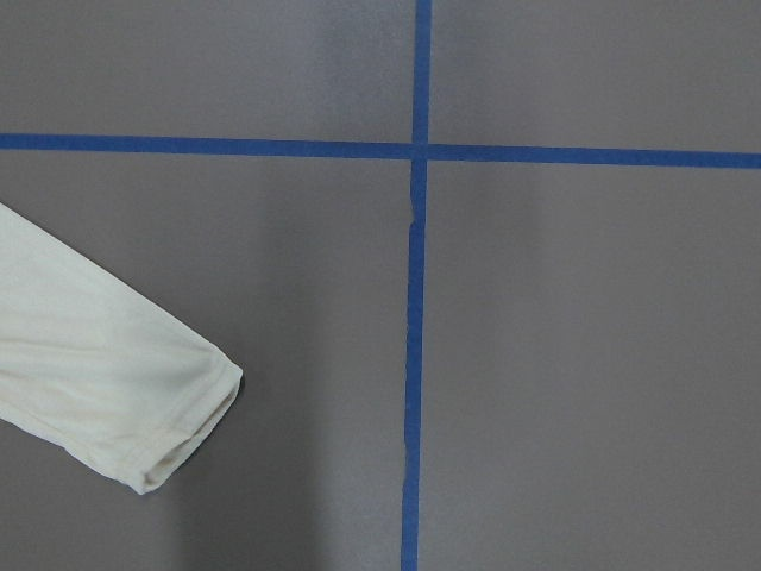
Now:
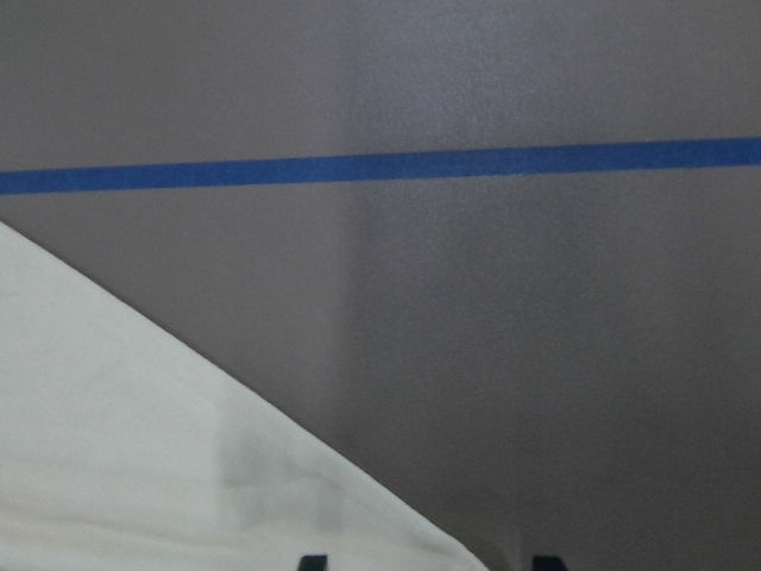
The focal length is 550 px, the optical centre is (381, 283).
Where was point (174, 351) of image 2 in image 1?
[63, 250]
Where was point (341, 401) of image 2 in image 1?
[161, 278]
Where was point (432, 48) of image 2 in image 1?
[217, 70]
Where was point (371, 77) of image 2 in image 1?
[179, 86]
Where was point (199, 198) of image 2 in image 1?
[72, 157]
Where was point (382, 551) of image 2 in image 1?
[180, 351]
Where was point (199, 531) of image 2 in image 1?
[83, 344]
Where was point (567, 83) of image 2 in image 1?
[293, 101]
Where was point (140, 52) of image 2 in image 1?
[27, 53]
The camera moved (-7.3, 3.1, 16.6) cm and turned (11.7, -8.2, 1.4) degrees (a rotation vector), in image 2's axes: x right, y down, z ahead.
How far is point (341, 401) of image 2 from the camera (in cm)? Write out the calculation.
Same point in image 1: (161, 278)
Lens distortion: small
Corrected for the turn = (161, 278) rotated by (-11.7, 8.2, -1.4) degrees = (246, 394)
Disparity in x = 246 − 341 = -95 px
Pixels from centre = 246 − 381 = -135 px
Depth = (focal length × move right − pixels from centre × move ahead) ÷ disparity = (550 × (-7.3) − (-135) × 16.6) ÷ (-95) = (-4015 − (-2241)) ÷ (-95) = -1774 ÷ (-95) = 18.7 cm
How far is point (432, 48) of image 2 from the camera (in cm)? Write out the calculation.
Same point in image 1: (217, 70)
Lens distortion: small
Corrected for the turn = (217, 70) rotated by (-11.7, 8.2, -1.4) degrees = (303, 199)
Disparity in y = 199 − 48 = 151 px
Pixels from centre = 199 − 283 = -84 px
Depth = (focal length × move down − pixels from centre × move ahead) ÷ disparity = (550 × 3.1 − (-84) × 16.6) ÷ 151 = (1705 − (-1394.4)) ÷ 151 = 3099.4 ÷ 151 = 20.5 cm
